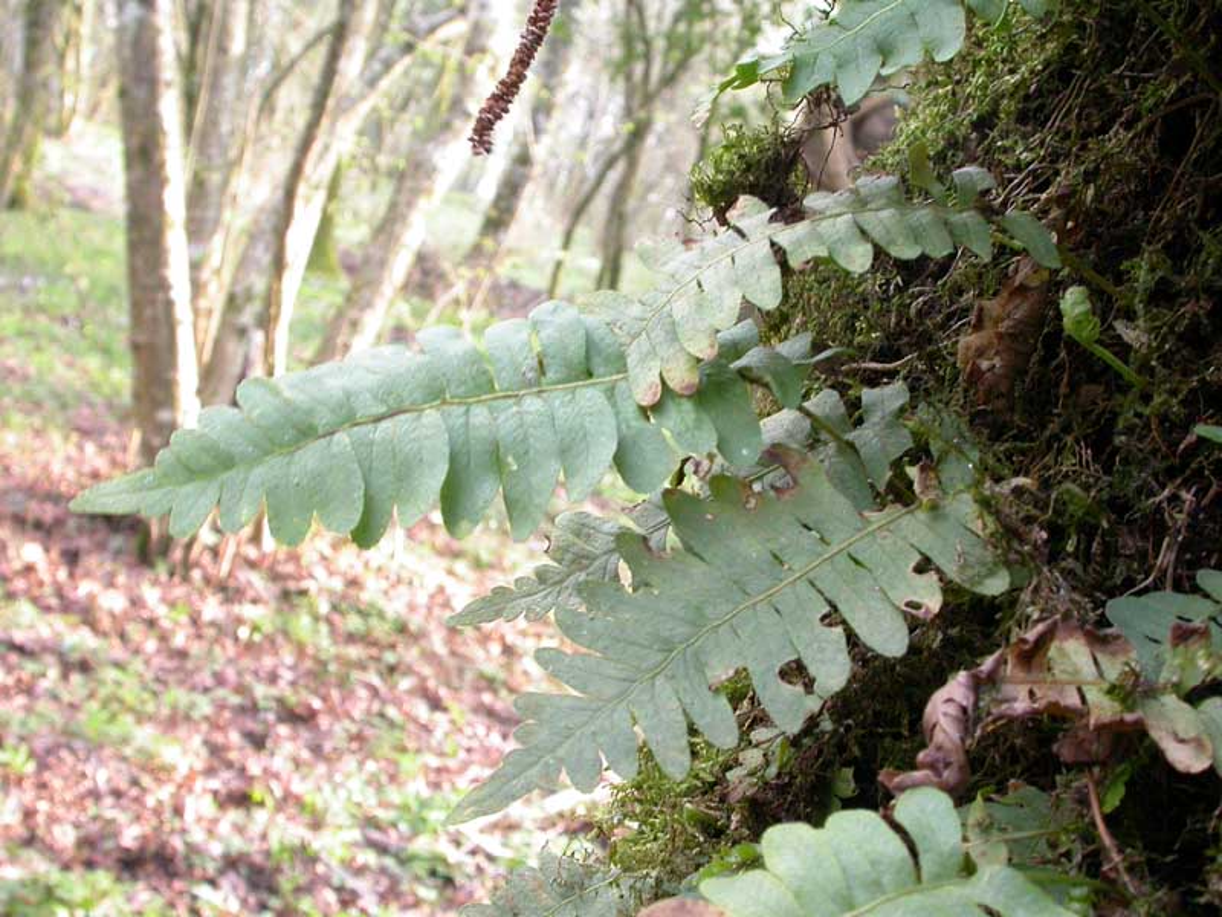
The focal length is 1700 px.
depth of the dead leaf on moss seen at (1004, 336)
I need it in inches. 19.3 inches
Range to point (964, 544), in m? 0.443 metres
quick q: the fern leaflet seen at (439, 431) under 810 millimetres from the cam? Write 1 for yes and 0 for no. 1
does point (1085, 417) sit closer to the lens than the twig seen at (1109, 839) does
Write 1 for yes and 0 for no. 0
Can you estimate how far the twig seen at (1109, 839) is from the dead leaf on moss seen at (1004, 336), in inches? 6.1 inches
